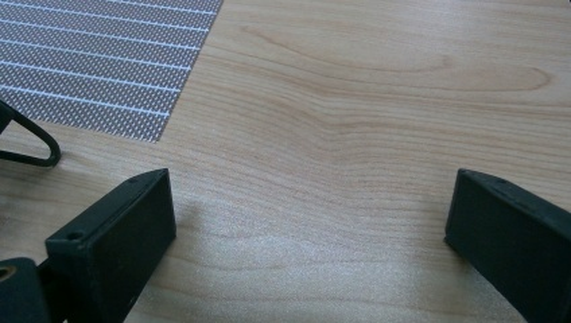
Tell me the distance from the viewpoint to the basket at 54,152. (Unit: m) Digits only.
0.108
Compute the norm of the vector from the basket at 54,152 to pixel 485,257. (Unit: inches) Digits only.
5.6
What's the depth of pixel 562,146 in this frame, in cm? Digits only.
11.3
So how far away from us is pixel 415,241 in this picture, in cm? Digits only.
9.7
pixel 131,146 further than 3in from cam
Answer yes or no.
yes
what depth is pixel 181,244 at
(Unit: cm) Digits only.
9.6
